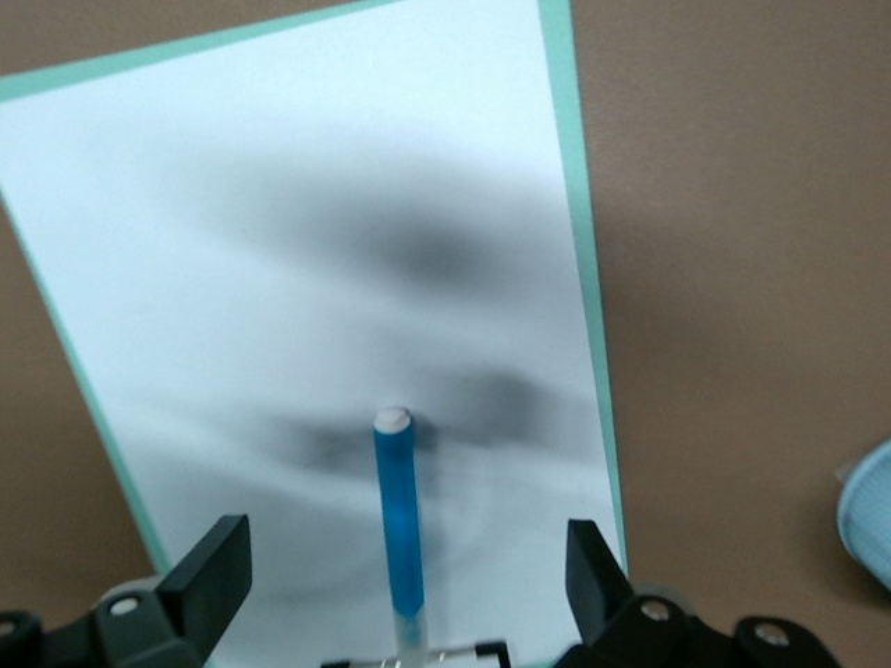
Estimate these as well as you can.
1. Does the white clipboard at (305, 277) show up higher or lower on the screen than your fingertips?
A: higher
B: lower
A
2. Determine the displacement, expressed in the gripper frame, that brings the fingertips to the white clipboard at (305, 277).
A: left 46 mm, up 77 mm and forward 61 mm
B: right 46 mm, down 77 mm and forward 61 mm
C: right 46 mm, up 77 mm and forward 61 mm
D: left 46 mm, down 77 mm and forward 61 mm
A
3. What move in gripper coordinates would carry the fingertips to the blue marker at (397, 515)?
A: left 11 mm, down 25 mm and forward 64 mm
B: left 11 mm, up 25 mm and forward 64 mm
A
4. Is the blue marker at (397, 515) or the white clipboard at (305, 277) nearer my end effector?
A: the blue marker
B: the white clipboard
A
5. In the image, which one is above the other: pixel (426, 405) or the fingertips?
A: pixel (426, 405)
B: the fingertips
A
